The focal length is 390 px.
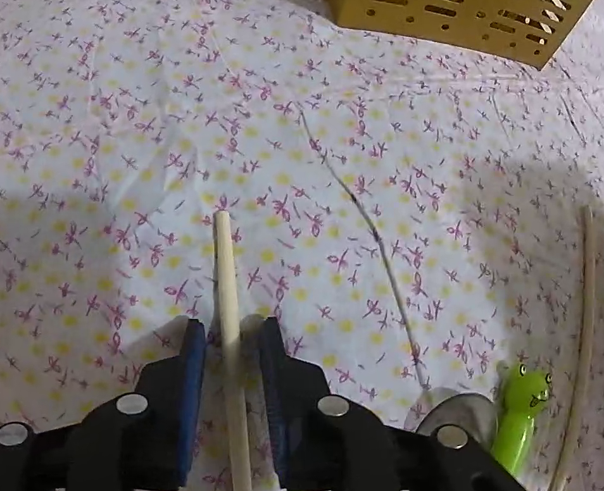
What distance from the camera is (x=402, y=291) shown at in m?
0.140

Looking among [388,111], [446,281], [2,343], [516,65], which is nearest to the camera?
[2,343]

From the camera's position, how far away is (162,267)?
12.5 cm

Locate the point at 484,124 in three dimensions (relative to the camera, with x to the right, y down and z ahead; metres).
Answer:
(0.094, -0.059, 0.176)

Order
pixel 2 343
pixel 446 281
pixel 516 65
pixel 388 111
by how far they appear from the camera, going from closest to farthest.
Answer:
pixel 2 343 → pixel 446 281 → pixel 388 111 → pixel 516 65

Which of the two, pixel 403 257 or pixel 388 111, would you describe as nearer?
pixel 403 257

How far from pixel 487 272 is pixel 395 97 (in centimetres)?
8.7

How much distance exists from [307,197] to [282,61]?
0.226 feet

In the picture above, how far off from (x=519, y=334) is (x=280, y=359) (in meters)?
0.110

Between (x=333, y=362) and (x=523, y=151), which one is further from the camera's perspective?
(x=523, y=151)

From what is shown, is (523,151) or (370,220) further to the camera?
(523,151)

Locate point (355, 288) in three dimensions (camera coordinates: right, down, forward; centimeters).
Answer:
(1.9, 1.5, 13.6)

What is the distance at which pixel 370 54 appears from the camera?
0.578 ft

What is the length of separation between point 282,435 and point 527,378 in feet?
0.362

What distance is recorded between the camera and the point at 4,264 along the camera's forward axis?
0.112 meters

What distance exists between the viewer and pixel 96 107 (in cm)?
13.9

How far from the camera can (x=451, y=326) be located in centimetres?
13.9

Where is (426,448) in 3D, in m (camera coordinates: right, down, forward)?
(0.026, 0.039, 0.067)

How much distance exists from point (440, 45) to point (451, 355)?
16.4 cm

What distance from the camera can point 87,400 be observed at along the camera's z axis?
0.348 ft

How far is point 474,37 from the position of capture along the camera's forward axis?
189mm

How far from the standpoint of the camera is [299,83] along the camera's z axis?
0.161 m

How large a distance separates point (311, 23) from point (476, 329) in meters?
0.161
